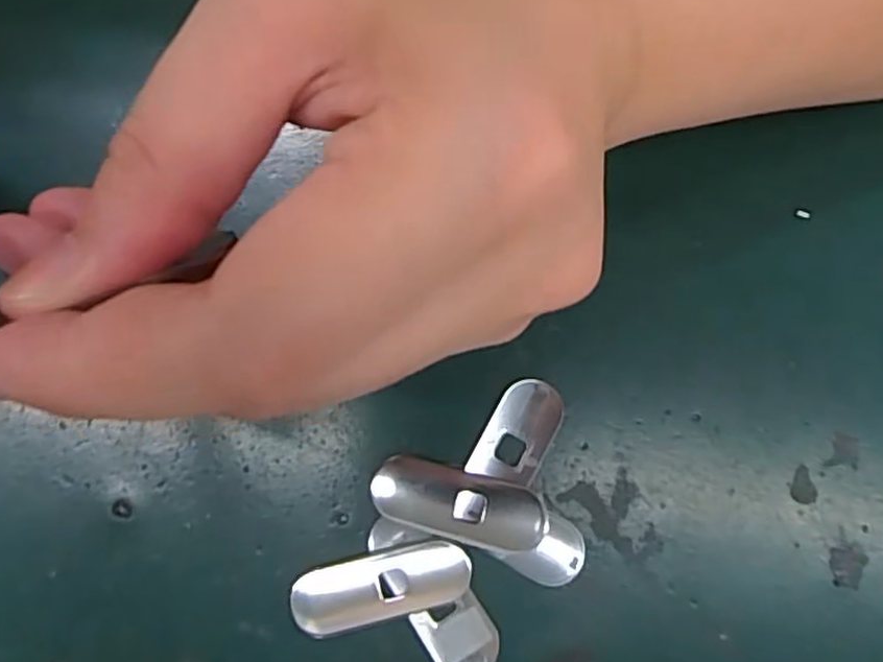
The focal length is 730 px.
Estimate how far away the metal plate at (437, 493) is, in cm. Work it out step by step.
Endpoints: (370, 481), (543, 532)
Physical size ≈ 5.2 cm
Size in pixels = √((543 − 370)² + (532 − 481)²) = 180 px
Distance = focal length × physical size / size in pixels = 730 × 5.2 / 180 = 21.1 cm
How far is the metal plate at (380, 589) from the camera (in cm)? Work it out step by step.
Endpoints: (291, 611), (471, 563)
Physical size ≈ 5.3 cm
Size in pixels = √((471 − 291)² + (611 − 563)²) = 186 px
Distance = focal length × physical size / size in pixels = 730 × 5.3 / 186 = 20.8 cm
